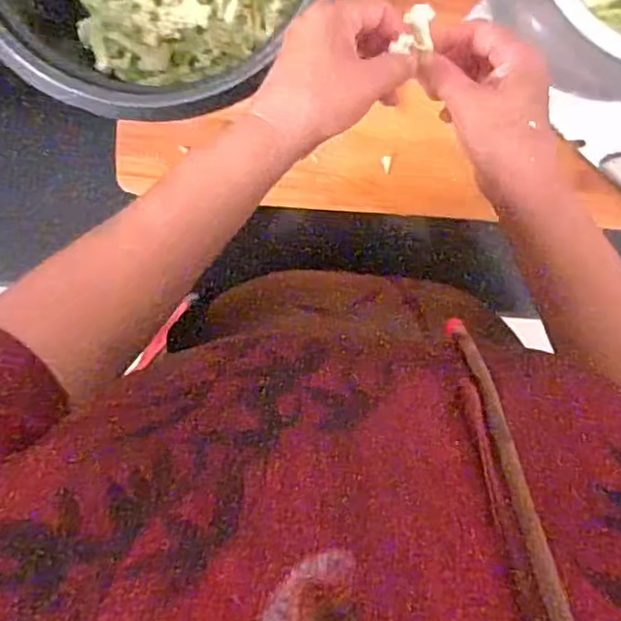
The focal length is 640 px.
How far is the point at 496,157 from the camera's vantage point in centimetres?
36.4

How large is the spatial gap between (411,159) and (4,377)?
1.278 feet

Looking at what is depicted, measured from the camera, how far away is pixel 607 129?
54.8 centimetres

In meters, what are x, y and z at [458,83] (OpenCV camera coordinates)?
(0.092, -0.142, 0.377)

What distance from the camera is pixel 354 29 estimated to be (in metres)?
0.364

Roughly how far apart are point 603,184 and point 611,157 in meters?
0.025

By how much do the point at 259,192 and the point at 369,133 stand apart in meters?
0.252

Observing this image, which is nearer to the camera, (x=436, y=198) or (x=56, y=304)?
(x=56, y=304)

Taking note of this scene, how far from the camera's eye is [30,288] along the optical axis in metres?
0.328

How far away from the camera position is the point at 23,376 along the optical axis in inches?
12.32

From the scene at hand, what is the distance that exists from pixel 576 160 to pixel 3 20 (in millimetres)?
478

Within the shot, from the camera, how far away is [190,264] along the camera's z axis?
0.337 metres

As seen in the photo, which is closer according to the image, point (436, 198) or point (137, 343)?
point (137, 343)

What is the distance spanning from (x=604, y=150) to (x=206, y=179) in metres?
0.391

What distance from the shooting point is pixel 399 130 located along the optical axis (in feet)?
1.857

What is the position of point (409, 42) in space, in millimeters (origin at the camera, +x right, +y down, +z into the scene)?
(64, -175, 392)

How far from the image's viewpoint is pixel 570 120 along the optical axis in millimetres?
554

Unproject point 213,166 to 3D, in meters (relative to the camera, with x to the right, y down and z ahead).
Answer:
(-0.052, -0.079, 0.339)

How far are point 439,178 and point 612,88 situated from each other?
0.178 m

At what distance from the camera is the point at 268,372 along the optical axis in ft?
1.093
